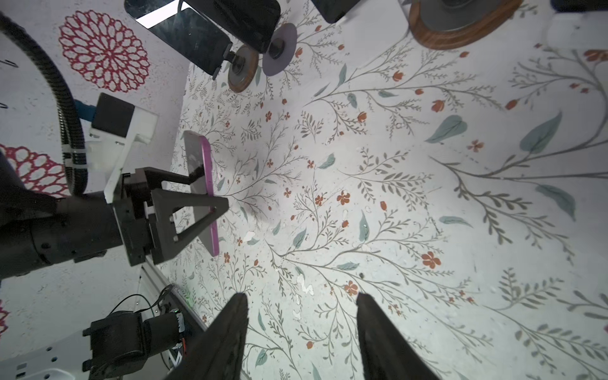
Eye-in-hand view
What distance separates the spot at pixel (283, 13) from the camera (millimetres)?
375 millimetres

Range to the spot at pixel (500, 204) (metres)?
0.171 metres

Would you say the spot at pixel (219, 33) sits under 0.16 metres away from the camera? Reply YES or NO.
NO

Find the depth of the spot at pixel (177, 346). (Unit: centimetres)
44.3 centimetres

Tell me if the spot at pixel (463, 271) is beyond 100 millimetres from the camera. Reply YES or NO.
YES

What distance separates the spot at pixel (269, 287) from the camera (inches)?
12.4 inches

